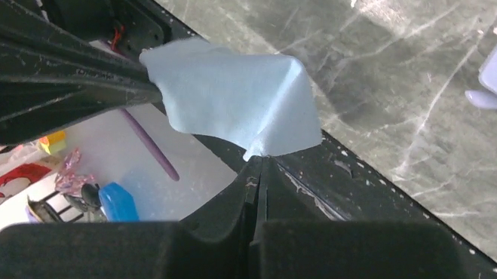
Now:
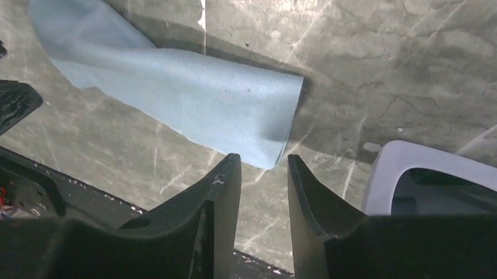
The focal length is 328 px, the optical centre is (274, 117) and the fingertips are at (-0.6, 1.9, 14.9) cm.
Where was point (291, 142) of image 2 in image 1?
[429, 17]
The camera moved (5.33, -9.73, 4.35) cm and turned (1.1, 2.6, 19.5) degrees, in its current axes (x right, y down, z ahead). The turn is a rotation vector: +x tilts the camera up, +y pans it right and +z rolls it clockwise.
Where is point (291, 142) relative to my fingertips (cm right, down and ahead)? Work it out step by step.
In image 1: (429, 17)
Lens distortion: small
Without the rotation = (429, 17) rotated by (-1.1, -2.6, -19.5) degrees = (371, -17)
Shift in y = -17 - 142 = -159 px
Pixels from centre = -17 - 117 = -134 px
Depth = (focal length * move down - pixels from centre * move ahead) / shift = (328 * (-9.73) - (-134) * 4.35) / (-159) = (-3191.44 - (-582.9)) / (-159) = -2608.54 / (-159) = 16.4 cm
Right of the camera = (x - centre x) * depth / focal length = (291 - 274) * 16.4 / 328 = 0.8 cm
Down from the camera = (y - centre y) * depth / focal length = (142 - 117) * 16.4 / 328 = 1.2 cm
From the fingertips = (right, down, depth) - fingertips = (0.8, 1.2, 16.4) - (-0.6, 1.9, 14.9) = (1.4, -0.7, 1.5) cm
Is that point where the fingertips would close? maybe
